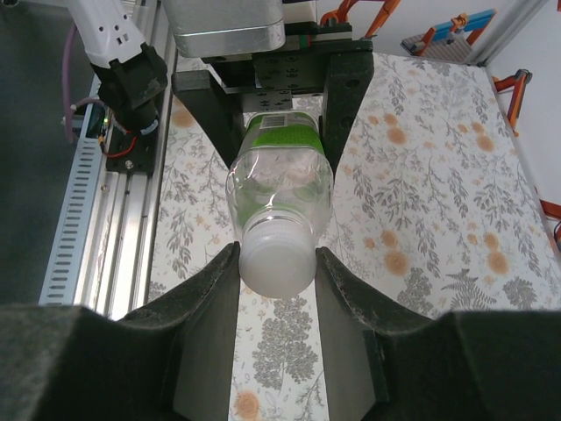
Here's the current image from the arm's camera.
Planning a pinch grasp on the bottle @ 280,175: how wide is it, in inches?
About 2.2 in across.
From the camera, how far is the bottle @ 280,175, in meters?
I'd estimate 0.174 m.
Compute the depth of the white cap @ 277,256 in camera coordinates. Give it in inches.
Looks like 5.4 in.
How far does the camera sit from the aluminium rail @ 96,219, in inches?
I'd estimate 19.7 in.
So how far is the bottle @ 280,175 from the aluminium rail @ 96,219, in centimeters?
Best guess: 42.4 cm.
